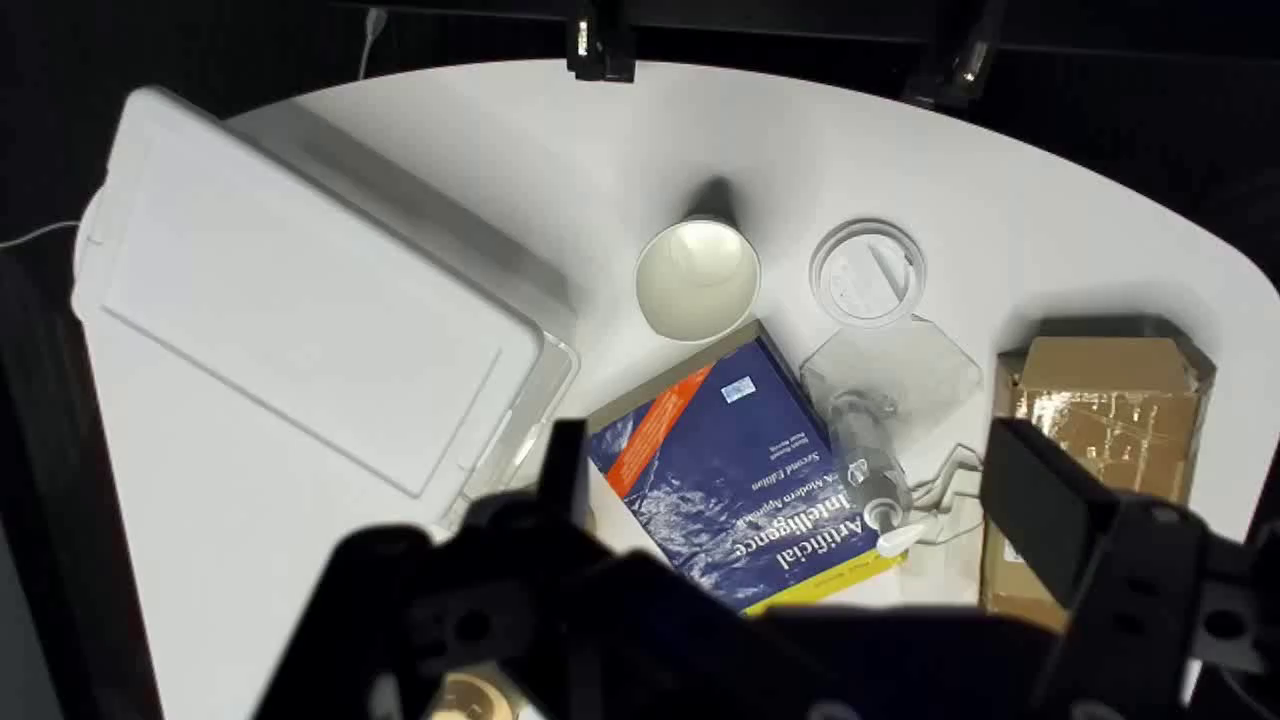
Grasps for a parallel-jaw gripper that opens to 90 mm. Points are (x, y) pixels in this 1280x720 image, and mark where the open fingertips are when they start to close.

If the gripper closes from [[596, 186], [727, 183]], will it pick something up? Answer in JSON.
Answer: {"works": false, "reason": "misses"}

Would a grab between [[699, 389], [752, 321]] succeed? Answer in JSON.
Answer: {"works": false, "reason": "slips"}

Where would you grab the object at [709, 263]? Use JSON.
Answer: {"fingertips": [[625, 267], [724, 338]]}

